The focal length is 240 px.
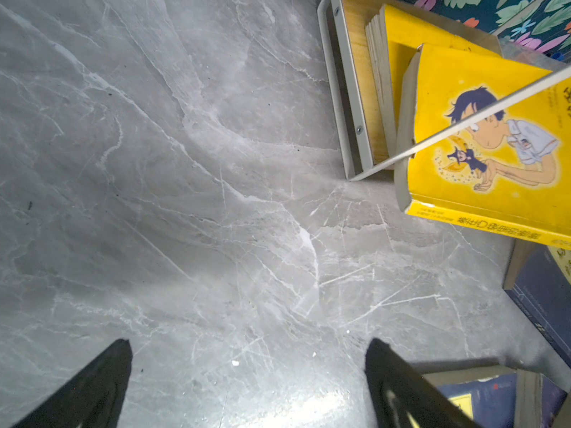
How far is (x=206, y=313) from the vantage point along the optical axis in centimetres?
17.5

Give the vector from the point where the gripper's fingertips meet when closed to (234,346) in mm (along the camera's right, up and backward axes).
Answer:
(-25, -44, -88)

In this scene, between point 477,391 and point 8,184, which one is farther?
point 477,391

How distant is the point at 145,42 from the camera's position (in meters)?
0.195

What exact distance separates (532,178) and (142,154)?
329 millimetres

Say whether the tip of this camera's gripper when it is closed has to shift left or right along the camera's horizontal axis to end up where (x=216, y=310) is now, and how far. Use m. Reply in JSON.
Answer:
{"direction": "left", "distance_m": 0.039}

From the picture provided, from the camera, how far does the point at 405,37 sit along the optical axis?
0.260 meters

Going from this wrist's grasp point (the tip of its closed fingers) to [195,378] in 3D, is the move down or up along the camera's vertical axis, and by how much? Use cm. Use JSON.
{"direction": "down", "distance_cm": 5.9}

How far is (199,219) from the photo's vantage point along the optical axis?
18.7cm

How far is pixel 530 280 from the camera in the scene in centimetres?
35.4

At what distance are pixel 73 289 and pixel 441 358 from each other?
1.124 feet

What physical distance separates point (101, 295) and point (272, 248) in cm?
13.2

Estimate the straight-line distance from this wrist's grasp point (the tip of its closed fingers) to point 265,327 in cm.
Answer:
10.8

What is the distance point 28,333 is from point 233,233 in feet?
0.476

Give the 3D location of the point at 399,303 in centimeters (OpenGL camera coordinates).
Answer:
(11.4, -8.6, -26.5)

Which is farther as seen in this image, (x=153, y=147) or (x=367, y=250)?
(x=367, y=250)

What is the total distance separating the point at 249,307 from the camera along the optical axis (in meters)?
0.192

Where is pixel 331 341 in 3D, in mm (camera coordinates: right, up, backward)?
(39, -106, -220)

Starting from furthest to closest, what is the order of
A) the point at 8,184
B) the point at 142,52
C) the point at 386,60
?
the point at 386,60 → the point at 142,52 → the point at 8,184

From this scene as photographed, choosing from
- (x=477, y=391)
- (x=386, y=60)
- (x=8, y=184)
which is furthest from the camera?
(x=477, y=391)

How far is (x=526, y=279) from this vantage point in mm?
351

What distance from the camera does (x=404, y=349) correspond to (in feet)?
0.837

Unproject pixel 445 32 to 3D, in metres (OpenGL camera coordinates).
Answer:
(0.175, 0.189, -0.299)

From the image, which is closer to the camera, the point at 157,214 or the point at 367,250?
the point at 157,214

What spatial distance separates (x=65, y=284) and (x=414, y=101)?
0.972 ft

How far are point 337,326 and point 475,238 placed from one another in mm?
235

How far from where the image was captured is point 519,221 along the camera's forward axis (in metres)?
0.221
